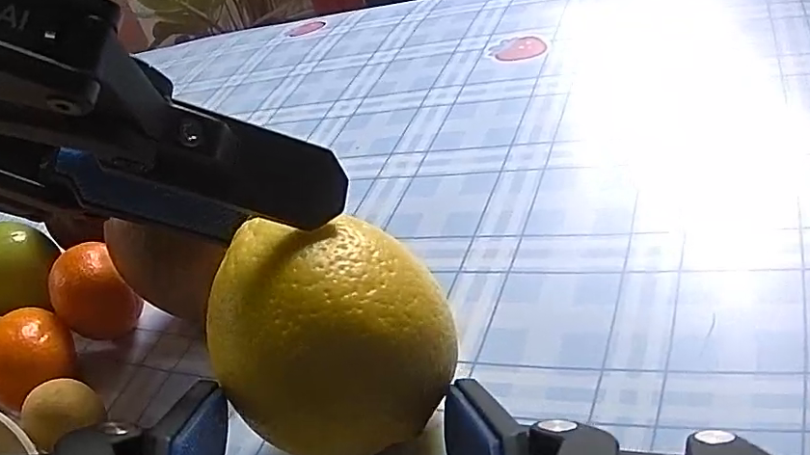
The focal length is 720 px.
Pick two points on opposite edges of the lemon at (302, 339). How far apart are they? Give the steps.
Real size ~ 5.1 cm
Opposite edges: (207, 343), (456, 334)
Apparent size = sqrt((456 - 207)**2 + (343 - 334)**2) = 249 px
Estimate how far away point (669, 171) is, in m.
0.218
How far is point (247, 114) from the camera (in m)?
0.389
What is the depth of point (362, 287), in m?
0.138
